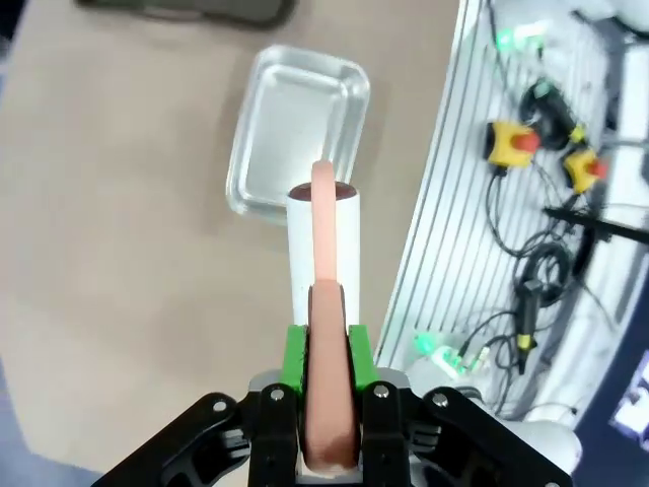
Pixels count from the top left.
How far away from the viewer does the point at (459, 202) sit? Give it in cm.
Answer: ~65.8 centimetres
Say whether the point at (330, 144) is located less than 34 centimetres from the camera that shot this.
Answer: no
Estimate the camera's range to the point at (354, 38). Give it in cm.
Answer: ~41.0 centimetres
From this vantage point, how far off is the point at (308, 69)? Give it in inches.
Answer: ~14.8 inches
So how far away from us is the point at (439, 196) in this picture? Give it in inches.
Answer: ~25.5 inches
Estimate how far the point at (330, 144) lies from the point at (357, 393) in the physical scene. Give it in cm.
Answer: ~36.7 centimetres
